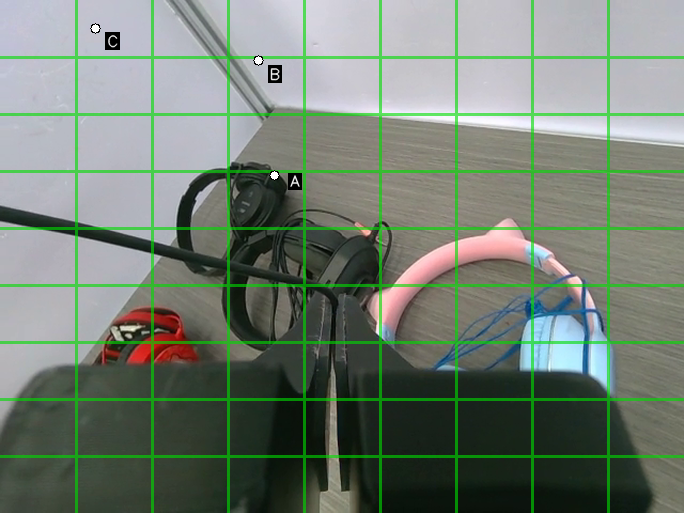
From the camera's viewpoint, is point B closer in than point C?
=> No.
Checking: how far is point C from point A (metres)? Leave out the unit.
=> 0.321
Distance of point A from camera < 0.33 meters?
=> No.
